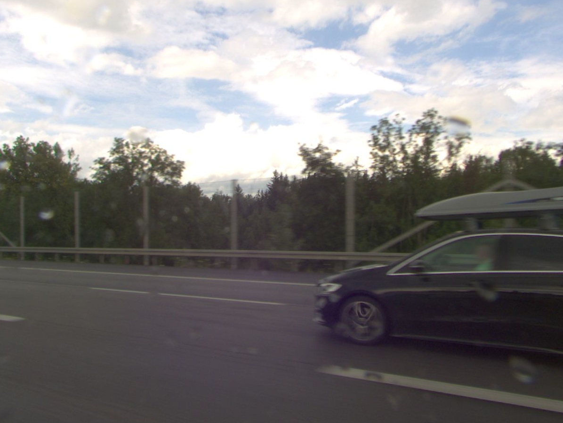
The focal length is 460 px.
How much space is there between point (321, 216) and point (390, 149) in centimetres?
1860

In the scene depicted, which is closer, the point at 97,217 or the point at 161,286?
the point at 161,286

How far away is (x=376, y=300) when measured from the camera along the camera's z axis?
6.13 metres

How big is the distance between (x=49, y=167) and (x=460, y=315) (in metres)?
74.3

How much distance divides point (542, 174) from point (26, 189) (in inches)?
2579

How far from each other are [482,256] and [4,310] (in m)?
8.41

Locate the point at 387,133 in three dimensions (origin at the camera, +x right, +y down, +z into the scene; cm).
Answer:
(1246, -882, 5627)

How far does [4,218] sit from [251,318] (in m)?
66.3

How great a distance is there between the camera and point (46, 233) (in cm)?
6386

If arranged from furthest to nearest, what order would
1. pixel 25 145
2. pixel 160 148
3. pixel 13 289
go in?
pixel 25 145 → pixel 160 148 → pixel 13 289

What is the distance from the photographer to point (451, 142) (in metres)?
56.8

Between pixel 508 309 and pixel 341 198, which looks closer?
pixel 508 309

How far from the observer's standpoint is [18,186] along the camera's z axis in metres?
66.0

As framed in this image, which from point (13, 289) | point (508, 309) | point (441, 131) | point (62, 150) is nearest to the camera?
point (508, 309)

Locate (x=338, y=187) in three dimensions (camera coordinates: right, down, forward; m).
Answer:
(5.16, -2.08, 43.32)

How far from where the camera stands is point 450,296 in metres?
5.66

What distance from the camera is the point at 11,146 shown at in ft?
223

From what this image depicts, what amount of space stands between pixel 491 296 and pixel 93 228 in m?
54.3

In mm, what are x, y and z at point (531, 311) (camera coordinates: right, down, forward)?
(2742, 1058, 5272)

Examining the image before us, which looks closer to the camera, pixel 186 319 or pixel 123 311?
pixel 186 319

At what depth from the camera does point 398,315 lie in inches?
240

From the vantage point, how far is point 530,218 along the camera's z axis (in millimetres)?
6129

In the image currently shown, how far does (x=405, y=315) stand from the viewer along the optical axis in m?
5.93
